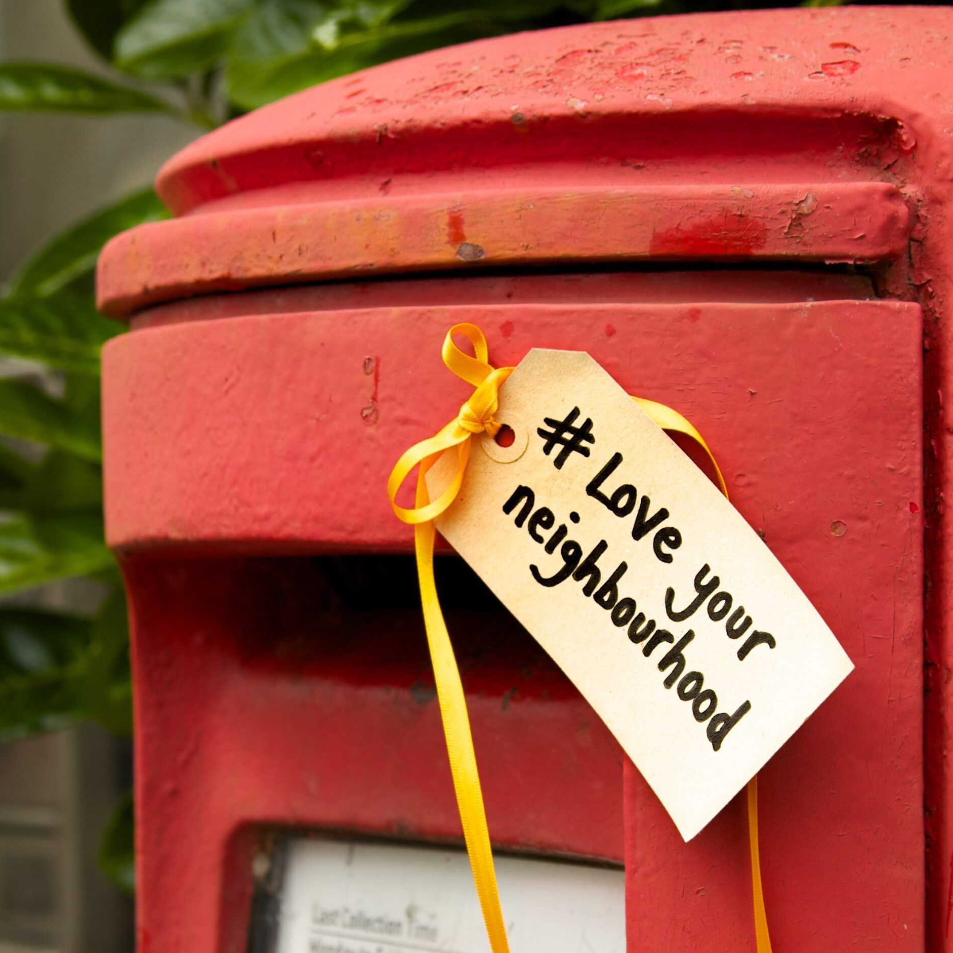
<question>What's the end-to-end length of the paper tag in centimetres? Answer in JSON.</question>
<answer>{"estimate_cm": 10.5}</answer>
<question>Please work out how wide the paper tag is. [centimetres] Answer in JSON.</question>
<answer>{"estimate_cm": 5.4}</answer>
